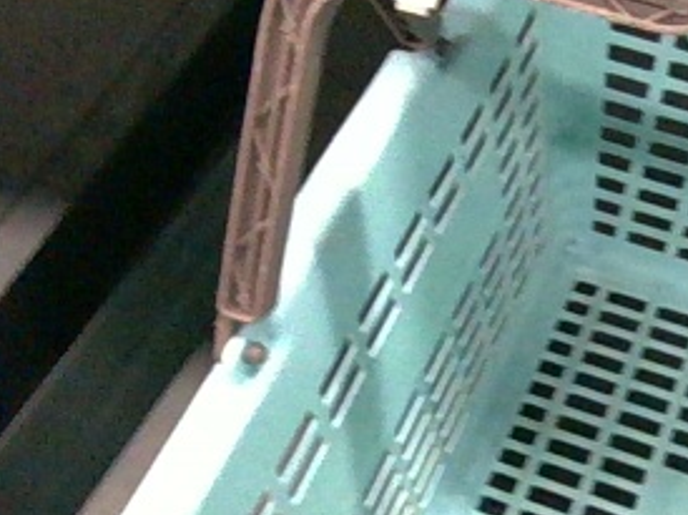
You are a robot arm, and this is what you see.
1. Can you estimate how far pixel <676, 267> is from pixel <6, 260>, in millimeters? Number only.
331
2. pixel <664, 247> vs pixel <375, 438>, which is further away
pixel <664, 247>
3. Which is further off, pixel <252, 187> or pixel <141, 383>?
pixel <141, 383>
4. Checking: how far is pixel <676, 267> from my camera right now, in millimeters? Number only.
514
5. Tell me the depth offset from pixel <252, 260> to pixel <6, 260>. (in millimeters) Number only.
216
